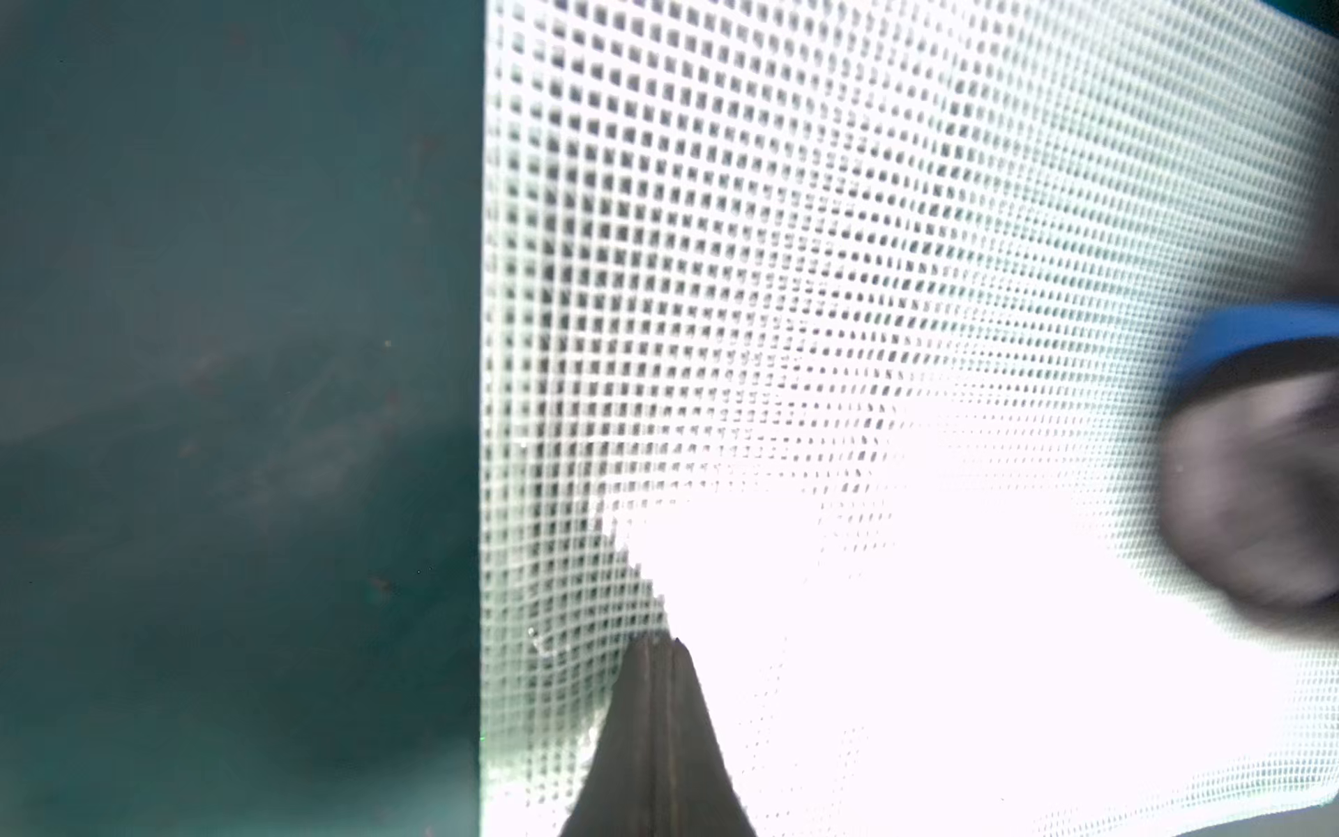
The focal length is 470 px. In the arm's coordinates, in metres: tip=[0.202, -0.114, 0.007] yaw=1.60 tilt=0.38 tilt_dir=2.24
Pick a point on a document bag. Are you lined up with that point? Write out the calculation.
Document bag: at (869, 289)
Spot straight below the gripper: (666, 675)
Offset right in the picture ≈ 0.039 m
Offset up in the picture ≈ 0.071 m
Picture right, in the arm's axes = (cos(yaw), sin(yaw)) = (cos(1.60), sin(1.60)) = (-0.029, 1.000)
Picture up, in the arm's axes = (-sin(yaw), cos(yaw)) = (-1.000, -0.029)
Move = offset right × picture right + offset up × picture up = 0.039 × (-0.029, 1.000) + 0.071 × (-1.000, -0.029) = (-0.072, 0.037) m
Goal = tip + move = (0.202, -0.114) + (-0.072, 0.037) = (0.130, -0.077) m
Length of the move = √((-0.072)² + 0.037²) = 0.081 m
Lined up (within 0.02 m)? 0.081 ≥ 0.02, so no
